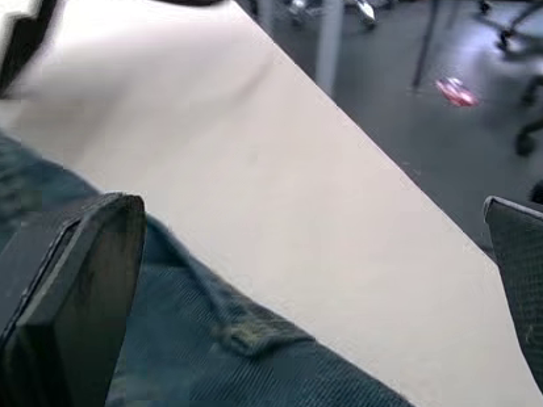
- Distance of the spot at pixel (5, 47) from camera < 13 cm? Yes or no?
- no
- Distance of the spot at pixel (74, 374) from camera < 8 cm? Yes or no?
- yes
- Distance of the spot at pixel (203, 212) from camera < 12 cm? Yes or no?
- no
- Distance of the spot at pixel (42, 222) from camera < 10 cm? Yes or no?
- yes
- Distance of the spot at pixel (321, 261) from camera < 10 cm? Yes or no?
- no
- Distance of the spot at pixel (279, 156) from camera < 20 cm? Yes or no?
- no
